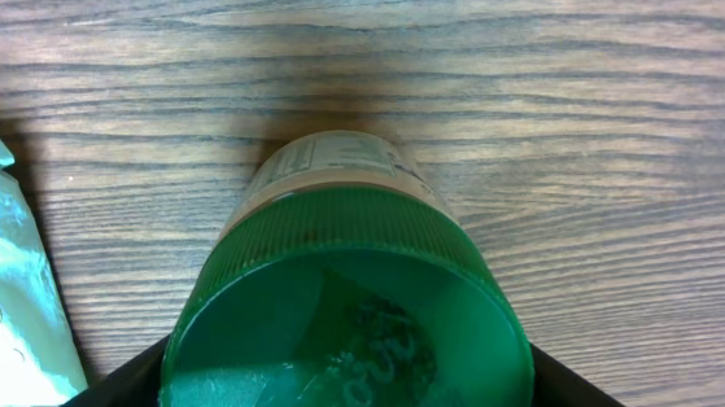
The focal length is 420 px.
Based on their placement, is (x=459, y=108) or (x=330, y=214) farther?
(x=459, y=108)

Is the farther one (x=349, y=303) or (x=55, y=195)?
(x=55, y=195)

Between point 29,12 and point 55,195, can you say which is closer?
point 29,12

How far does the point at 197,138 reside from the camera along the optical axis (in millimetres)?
138

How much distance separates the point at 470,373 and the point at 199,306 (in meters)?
0.048

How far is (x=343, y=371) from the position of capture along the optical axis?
7.5 cm

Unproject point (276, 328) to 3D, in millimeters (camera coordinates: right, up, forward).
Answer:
(-14, -21, 70)

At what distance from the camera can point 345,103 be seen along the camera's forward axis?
0.449ft

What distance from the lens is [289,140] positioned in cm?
14.0

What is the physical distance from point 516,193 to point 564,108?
0.108 feet

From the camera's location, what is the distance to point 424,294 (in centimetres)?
6.9

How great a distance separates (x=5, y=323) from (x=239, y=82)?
0.108m

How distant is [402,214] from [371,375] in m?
0.029

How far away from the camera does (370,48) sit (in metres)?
0.131

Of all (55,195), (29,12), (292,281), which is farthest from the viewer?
(55,195)

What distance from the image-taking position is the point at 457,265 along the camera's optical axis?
0.066m

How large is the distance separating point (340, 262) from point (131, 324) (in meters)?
0.135

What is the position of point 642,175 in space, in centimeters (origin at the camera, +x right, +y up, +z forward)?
(10.1, 1.0, 15.3)

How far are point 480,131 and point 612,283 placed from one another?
0.086 metres

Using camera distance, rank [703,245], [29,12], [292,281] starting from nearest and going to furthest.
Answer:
[292,281] → [29,12] → [703,245]

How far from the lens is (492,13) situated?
0.427 feet

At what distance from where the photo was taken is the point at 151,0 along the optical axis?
0.401ft

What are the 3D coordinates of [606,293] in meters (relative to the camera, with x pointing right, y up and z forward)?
(0.098, -0.036, 0.170)
